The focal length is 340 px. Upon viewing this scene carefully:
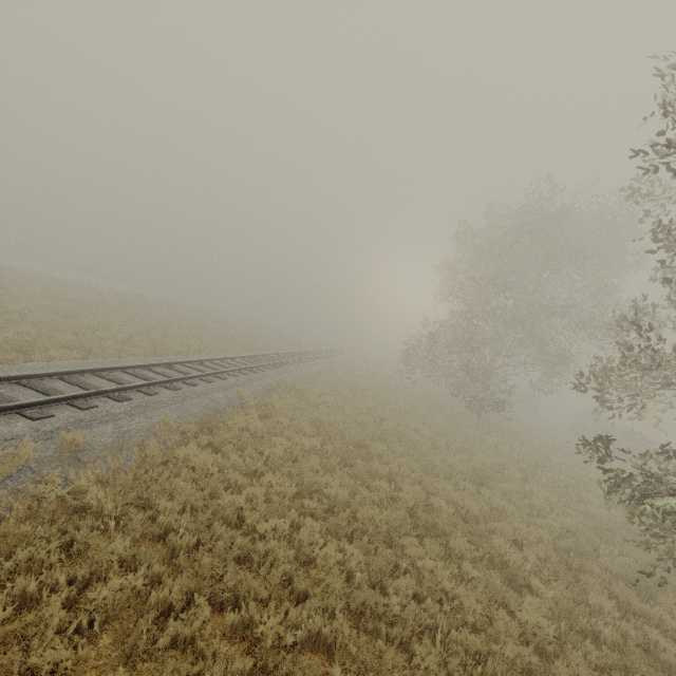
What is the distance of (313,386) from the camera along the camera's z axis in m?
20.0

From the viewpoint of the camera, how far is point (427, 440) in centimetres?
1528

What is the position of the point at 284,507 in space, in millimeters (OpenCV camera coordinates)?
(-1063, 3380, 6738)

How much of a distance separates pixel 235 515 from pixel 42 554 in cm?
282

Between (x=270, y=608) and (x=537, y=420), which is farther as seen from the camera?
(x=537, y=420)

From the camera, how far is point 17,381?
8.18 metres

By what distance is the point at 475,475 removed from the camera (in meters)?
12.7

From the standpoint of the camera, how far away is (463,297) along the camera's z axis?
2414 centimetres

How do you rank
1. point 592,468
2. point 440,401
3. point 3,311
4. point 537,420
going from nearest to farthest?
1. point 3,311
2. point 592,468
3. point 440,401
4. point 537,420

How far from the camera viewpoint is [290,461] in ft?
31.1

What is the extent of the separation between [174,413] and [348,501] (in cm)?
548

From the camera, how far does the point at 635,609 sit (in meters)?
7.02

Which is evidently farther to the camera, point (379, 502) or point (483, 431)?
point (483, 431)

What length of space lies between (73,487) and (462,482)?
35.6 feet

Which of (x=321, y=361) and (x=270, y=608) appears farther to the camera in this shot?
(x=321, y=361)

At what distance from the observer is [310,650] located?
461 centimetres

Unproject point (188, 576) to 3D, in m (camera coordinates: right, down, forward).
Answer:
(-2.11, 3.36, 4.77)

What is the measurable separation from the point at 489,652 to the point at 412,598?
1.30 metres

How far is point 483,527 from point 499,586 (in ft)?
6.45

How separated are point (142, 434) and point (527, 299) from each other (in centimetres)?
2334

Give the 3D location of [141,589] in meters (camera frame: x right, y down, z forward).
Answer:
(-2.71, 3.46, 4.64)

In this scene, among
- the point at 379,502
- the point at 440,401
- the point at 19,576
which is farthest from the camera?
the point at 440,401

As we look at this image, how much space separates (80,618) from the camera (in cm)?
391
